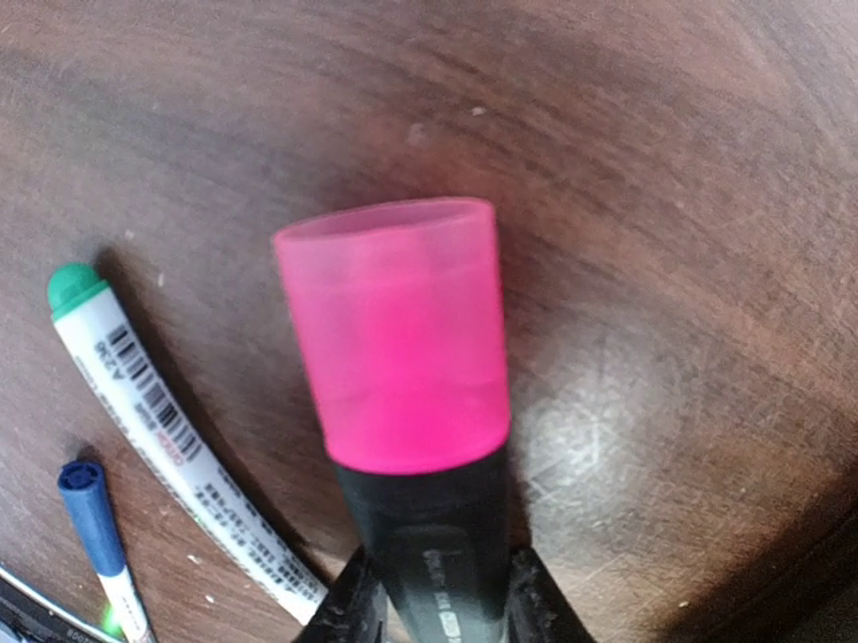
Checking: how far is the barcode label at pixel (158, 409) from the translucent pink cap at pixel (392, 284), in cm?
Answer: About 5.0 centimeters.
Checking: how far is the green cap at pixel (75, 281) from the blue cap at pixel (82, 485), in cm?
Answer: About 5.4 centimeters.
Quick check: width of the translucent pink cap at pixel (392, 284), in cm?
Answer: Looks like 2.6 centimeters.
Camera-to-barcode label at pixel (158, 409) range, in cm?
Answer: About 6.7 centimeters.
